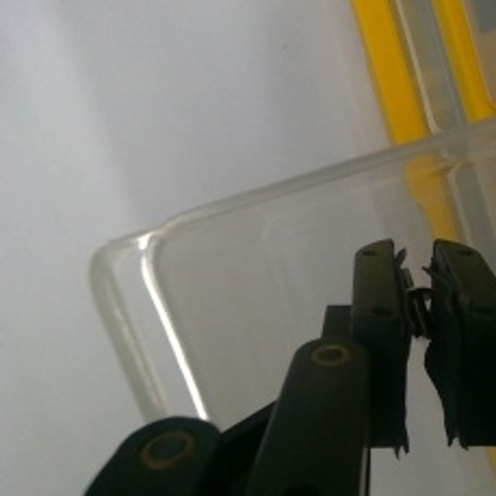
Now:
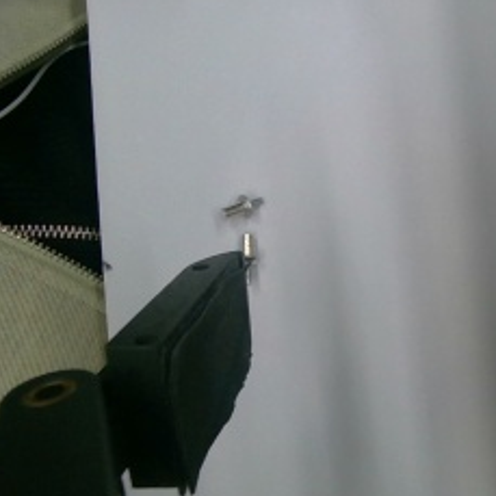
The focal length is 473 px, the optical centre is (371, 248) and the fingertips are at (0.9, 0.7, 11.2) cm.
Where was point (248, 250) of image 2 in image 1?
out of view
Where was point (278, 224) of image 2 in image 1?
[0, 294]
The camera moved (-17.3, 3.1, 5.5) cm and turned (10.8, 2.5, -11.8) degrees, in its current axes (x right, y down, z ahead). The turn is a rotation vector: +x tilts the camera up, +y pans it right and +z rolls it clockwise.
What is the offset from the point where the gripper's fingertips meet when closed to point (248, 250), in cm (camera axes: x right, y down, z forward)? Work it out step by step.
Match in image 1: out of view, so can't triangulate
Depth ≈ 18.2 cm
Right of the camera = (x − centre x) × depth / focal length = (248 − 371) × 18.2 / 473 = -4.7 cm
Down from the camera = (y − centre y) × depth / focal length = (250 − 248) × 18.2 / 473 = 0.1 cm
From the fingertips = (right, down, depth) − fingertips = (-4.7, 0.1, 18.2) − (0.9, 0.7, 11.2) = (-5.6, -0.6, 7.0) cm
Between the fingers? no
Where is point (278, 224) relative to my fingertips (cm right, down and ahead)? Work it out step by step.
Match in image 1: (0, 294)
Lens distortion: small
Without the rotation = (0, 294) rotated by (-10.8, -2.5, 11.8) degrees = (-54, 304)
Shift in x = -54 − 278 = -332 px
Pixels from centre = -54 − 371 = -425 px
Depth = (focal length × move right − pixels from centre × move ahead) / shift = (473 × (-17.3) − (-425) × 5.5) / (-332) = (-8182.9 − (-2337.5)) / (-332) = -5845.4 / (-332) = 17.6 cm
Right of the camera = (x − centre x) × depth / focal length = (278 − 371) × 17.6 / 473 = -3.5 cm
Down from the camera = (y − centre y) × depth / focal length = (224 − 248) × 17.6 / 473 = -0.9 cm
From the fingertips = (right, down, depth) − fingertips = (-3.5, -0.9, 17.6) − (0.9, 0.7, 11.2) = (-4.4, -1.6, 6.4) cm
Between the fingers? no
